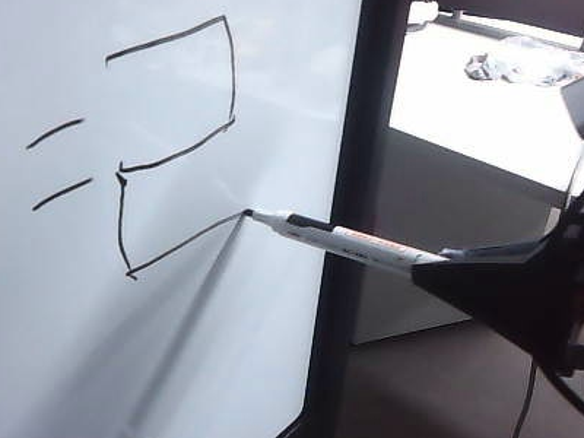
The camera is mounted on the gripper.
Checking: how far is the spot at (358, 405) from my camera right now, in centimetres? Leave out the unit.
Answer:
152.6
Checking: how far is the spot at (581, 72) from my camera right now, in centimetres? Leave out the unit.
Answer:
117.4
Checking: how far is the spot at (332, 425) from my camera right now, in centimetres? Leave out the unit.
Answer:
60.8
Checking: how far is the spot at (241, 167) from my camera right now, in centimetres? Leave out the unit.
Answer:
37.3
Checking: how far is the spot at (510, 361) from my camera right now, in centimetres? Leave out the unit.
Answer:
170.6
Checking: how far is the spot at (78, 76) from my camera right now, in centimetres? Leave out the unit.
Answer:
26.0
